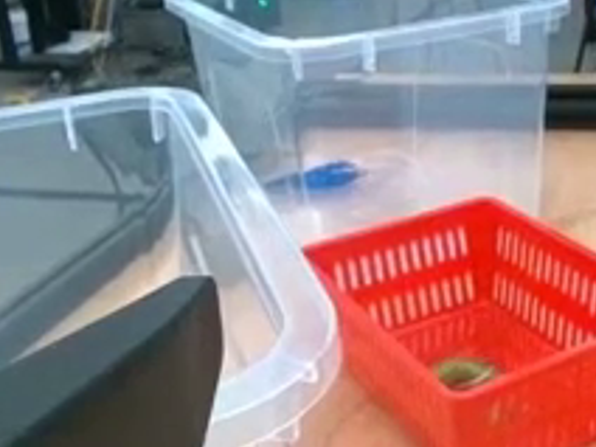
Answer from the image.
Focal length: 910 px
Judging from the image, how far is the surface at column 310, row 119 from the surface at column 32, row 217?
About 13.5 cm.

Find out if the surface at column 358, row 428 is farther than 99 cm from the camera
No.

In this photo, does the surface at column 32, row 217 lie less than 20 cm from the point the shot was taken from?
No.

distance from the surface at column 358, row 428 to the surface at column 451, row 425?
About 7.8 cm.

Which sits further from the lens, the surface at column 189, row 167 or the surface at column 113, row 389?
The surface at column 189, row 167.

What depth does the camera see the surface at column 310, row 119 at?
About 44.8 cm.

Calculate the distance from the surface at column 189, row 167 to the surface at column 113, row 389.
About 24.6 cm.

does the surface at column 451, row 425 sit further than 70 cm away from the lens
No.

